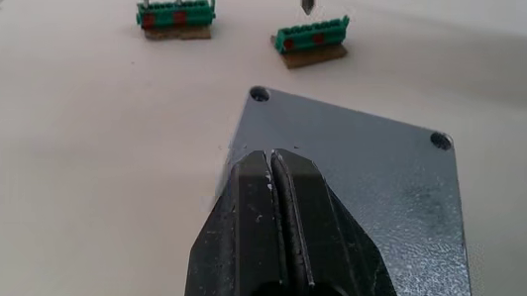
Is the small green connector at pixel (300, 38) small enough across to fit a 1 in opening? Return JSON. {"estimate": true}
